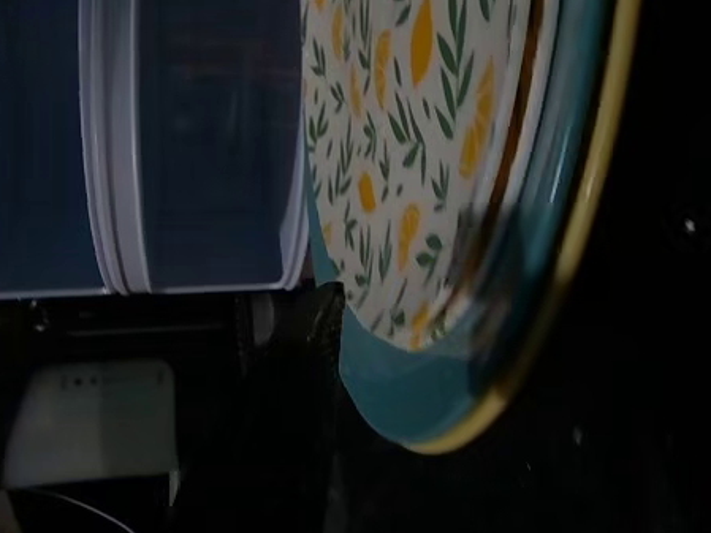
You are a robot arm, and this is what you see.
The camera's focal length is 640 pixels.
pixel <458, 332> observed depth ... 0.127 m
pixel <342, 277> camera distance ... 0.231 m
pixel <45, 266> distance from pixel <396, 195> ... 0.251 m
